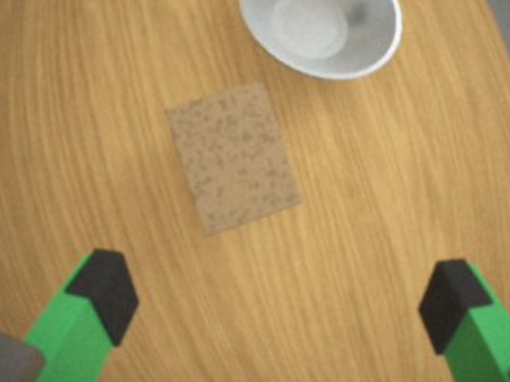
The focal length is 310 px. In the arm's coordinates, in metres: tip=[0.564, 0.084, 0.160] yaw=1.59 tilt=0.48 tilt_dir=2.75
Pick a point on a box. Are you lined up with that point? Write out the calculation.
Box: pixel (232, 157)
Going straight down, the gripper lands at: (241, 224)
Offset right in the picture ≈ -0.010 m
Offset up in the picture ≈ 0.042 m
Picture right, in the arm's axes = (cos(yaw), sin(yaw)) = (cos(1.59), sin(1.59)) = (-0.019, 1.000)
Picture up, in the arm's axes = (-sin(yaw), cos(yaw)) = (-1.000, -0.019)
Move = offset right × picture right + offset up × picture up = -0.010 × (-0.019, 1.000) + 0.042 × (-1.000, -0.019) = (-0.042, -0.011) m
New position = tip + move = (0.564, 0.084) + (-0.042, -0.011) = (0.522, 0.073) m
Length of the move = √((-0.042)² + (-0.011)²) = 0.043 m
Lined up (within 0.02 m)? 0.043 ≥ 0.02, so no
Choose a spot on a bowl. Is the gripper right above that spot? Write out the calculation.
Bowl: pixel (319, 8)
Going straight down, the gripper lands at: (241, 224)
Offset right in the picture ≈ 0.056 m
Offset up in the picture ≈ 0.173 m
Picture right, in the arm's axes = (cos(yaw), sin(yaw)) = (cos(1.59), sin(1.59)) = (-0.019, 1.000)
Picture up, in the arm's axes = (-sin(yaw), cos(yaw)) = (-1.000, -0.019)
Move = offset right × picture right + offset up × picture up = 0.056 × (-0.019, 1.000) + 0.173 × (-1.000, -0.019) = (-0.174, 0.053) m
New position = tip + move = (0.564, 0.084) + (-0.174, 0.053) = (0.390, 0.137) m
Length of the move = √((-0.174)² + 0.053²) = 0.182 m
Lined up (within 0.02 m)? 0.182 ≥ 0.02, so no
